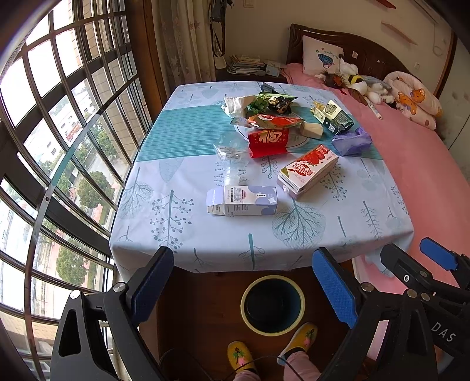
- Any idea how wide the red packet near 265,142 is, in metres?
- Approximately 0.055 metres.
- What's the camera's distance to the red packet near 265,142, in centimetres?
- Approximately 37.0 centimetres.
